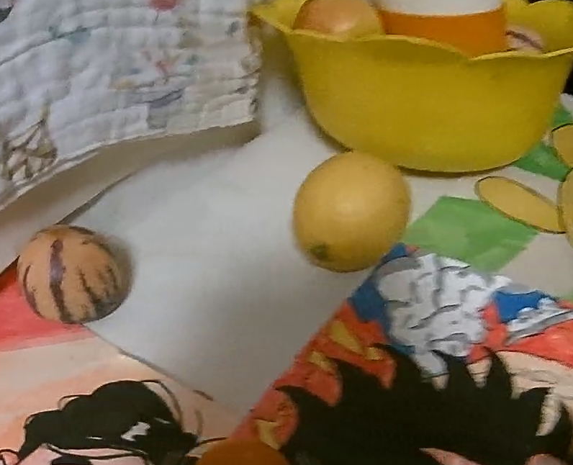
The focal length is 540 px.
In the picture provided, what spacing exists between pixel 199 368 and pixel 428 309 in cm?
10.9

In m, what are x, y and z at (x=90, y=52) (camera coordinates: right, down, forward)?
(-0.090, -0.089, 0.233)

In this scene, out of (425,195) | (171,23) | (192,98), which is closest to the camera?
(171,23)

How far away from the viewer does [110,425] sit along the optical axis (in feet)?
0.665

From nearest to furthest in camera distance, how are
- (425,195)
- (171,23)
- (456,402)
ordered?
(456,402)
(171,23)
(425,195)

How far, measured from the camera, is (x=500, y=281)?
24.0cm

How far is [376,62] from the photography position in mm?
270

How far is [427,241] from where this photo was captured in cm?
28.1

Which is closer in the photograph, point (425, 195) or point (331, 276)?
point (331, 276)

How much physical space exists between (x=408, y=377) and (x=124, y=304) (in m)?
0.146

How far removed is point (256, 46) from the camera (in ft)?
1.081

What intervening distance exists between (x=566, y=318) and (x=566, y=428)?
54mm

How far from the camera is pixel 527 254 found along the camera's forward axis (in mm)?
270

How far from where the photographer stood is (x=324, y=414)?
0.197 metres

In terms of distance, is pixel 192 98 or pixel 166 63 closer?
pixel 166 63

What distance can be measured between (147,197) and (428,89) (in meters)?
0.177

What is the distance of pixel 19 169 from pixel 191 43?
0.117 metres

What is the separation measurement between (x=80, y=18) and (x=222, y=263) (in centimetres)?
14.6

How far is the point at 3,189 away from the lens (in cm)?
21.7

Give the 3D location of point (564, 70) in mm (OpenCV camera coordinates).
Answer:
(164, -103, 277)

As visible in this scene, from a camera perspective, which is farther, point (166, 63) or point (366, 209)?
point (166, 63)

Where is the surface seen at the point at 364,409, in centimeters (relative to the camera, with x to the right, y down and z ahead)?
(3.1, 6.8, 19.8)

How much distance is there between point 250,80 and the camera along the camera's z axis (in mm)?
340
